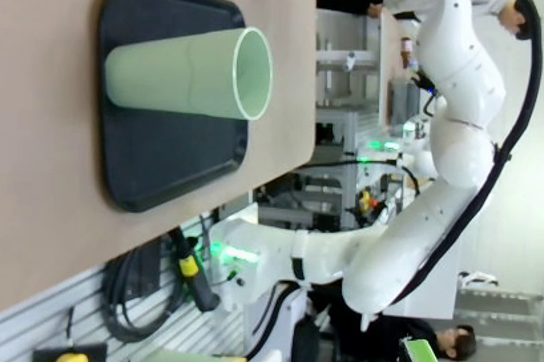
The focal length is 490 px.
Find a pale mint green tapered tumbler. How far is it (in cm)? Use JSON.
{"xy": [214, 73], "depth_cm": 41.5}
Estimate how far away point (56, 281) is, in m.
0.449
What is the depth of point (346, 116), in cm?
238.3
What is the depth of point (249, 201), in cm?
115.3
